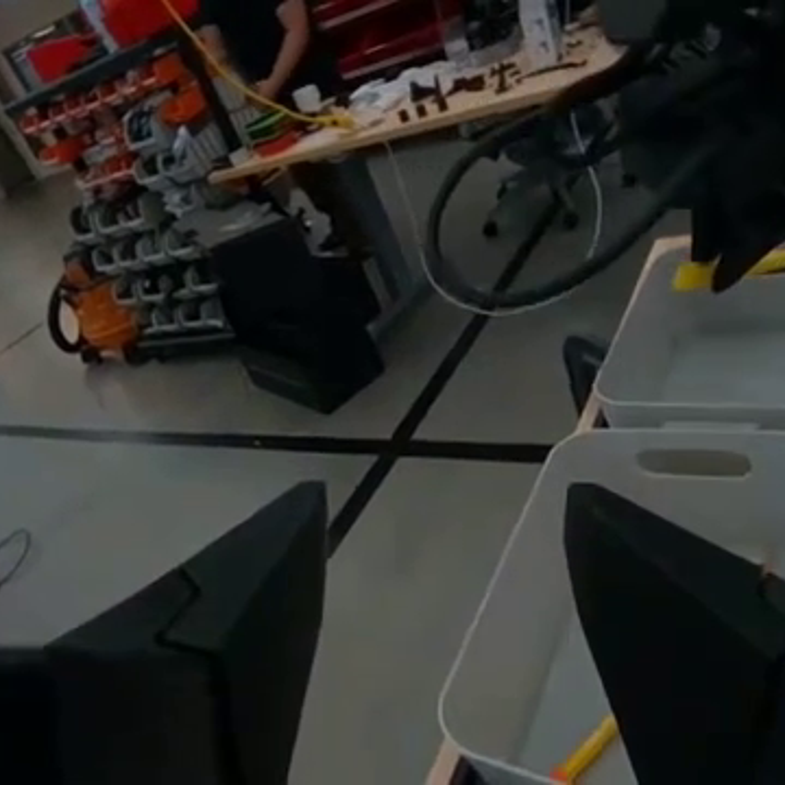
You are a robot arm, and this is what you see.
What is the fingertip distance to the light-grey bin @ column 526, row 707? 11.1 inches
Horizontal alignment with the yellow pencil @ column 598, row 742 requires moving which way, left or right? right
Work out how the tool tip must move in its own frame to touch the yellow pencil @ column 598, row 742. right by 3.3 inches, then down by 8.1 inches, then forward by 6.1 inches
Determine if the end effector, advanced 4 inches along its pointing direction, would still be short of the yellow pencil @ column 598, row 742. yes
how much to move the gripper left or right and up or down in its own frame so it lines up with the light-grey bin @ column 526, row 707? right by 2.1 inches, then down by 8.2 inches
